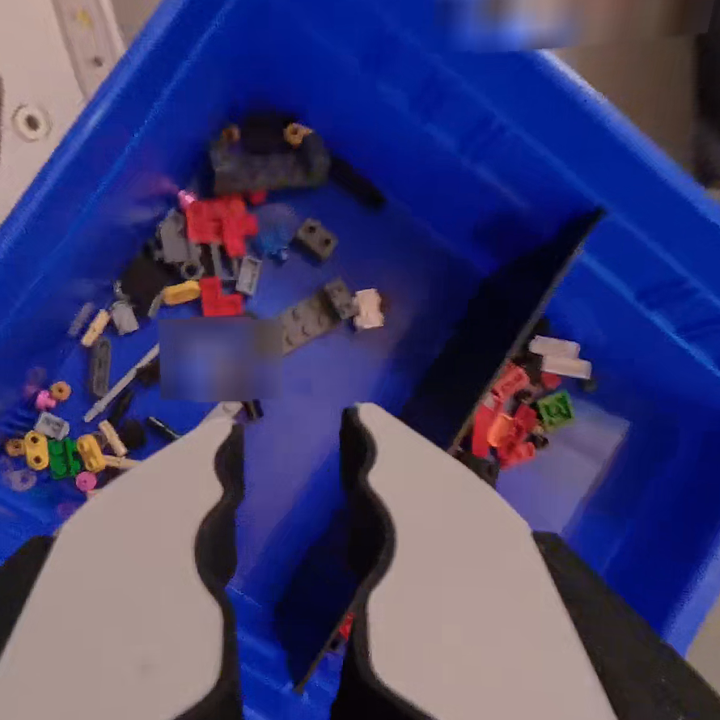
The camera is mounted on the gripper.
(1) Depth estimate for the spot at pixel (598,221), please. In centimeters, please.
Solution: about 24.7 cm
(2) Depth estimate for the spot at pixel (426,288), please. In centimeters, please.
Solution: about 30.8 cm
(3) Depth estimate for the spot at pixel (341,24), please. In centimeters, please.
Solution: about 24.3 cm
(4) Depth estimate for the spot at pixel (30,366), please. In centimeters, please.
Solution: about 22.2 cm
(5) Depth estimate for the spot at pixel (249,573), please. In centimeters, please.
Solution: about 27.0 cm
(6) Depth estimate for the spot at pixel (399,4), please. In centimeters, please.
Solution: about 22.6 cm
